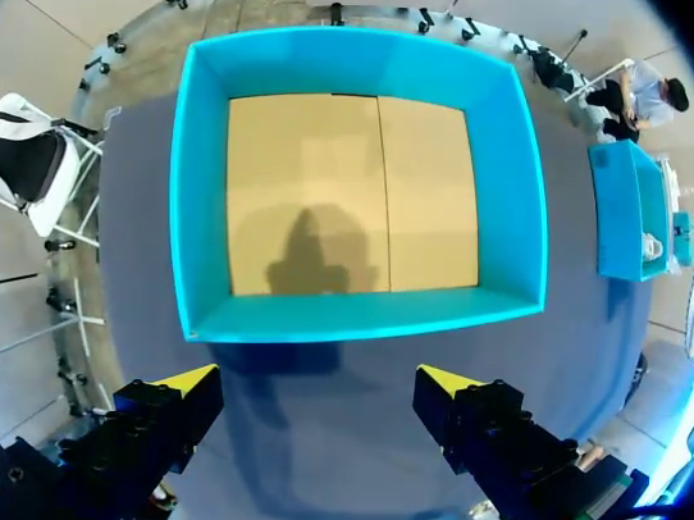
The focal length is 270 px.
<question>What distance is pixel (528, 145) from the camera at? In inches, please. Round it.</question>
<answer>9 in</answer>
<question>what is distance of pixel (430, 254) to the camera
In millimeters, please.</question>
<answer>364 mm</answer>
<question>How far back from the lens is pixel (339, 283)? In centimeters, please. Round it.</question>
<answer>35 cm</answer>
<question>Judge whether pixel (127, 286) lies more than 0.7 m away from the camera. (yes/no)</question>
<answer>No</answer>
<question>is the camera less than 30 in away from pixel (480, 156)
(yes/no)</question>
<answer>Yes</answer>
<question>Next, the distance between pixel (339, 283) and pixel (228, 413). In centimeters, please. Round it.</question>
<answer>27 cm</answer>
